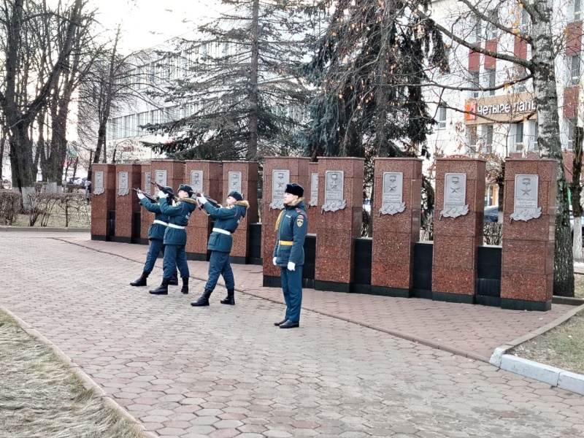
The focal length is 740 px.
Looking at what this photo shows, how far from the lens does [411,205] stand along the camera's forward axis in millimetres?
12633

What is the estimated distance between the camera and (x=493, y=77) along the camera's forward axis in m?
32.9

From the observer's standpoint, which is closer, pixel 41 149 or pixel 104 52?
pixel 104 52

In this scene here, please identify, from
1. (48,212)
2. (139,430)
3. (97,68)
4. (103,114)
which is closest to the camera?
(139,430)

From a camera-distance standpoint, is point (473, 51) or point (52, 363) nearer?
point (52, 363)

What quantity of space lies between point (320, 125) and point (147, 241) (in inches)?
238

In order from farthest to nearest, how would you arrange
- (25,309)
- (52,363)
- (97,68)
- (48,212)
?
(97,68) > (48,212) > (25,309) > (52,363)

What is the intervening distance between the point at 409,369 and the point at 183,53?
27.9m

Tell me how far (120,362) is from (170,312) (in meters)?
3.19

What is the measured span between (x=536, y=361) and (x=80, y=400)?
15.3 ft

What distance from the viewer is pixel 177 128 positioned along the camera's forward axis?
31.2m

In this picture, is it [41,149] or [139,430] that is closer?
[139,430]

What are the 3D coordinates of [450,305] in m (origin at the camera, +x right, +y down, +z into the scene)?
(2.53, 1.39, 11.82)

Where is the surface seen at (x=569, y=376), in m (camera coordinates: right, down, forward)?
(2.69, 1.52, 7.14)

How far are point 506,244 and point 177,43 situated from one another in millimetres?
24356

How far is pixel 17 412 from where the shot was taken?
5.73 m

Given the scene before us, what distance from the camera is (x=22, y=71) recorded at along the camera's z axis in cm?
3284

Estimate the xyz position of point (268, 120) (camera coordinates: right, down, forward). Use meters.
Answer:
(-1.00, -4.13, 31.02)

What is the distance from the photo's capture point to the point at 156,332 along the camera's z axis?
8938 millimetres

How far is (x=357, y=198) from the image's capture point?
13.2 metres

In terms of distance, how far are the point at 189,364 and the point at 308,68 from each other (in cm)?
1681

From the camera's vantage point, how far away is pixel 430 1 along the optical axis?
1881 centimetres

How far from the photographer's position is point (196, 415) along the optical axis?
5.70 m
